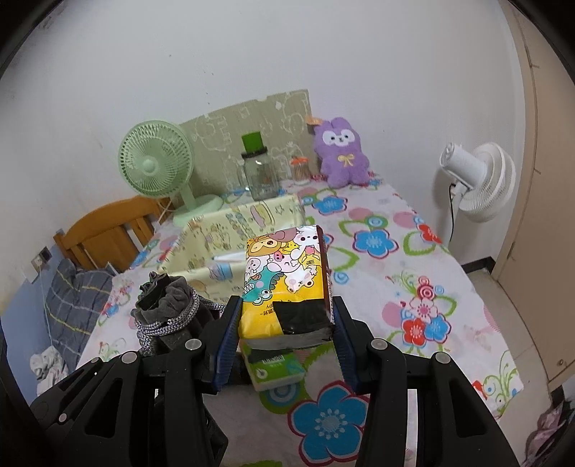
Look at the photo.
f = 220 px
Q1. To fill a windowsill from end to end, which would you need a greater number of, the purple plush rabbit at (338, 144) or the yellow cartoon tissue pack at (286, 307)?
A) the purple plush rabbit B) the yellow cartoon tissue pack
A1. B

Q2. Is it a mistake to try to cover the purple plush rabbit at (338, 144) with a cloth cut exactly to the outline of the yellow cartoon tissue pack at (286, 307)?
A) yes B) no
A2. A

Q3. If the image were displayed upside down on a monitor, which of the yellow cartoon tissue pack at (286, 307) or the purple plush rabbit at (338, 144) would a viewer see further up the screen?
A) the yellow cartoon tissue pack B) the purple plush rabbit
A3. A

Q4. With y measured upward from the image's bottom edge, is the y of the yellow cartoon tissue pack at (286, 307) greater than the y of the green lid at (252, 140)?
A) yes B) no
A4. B

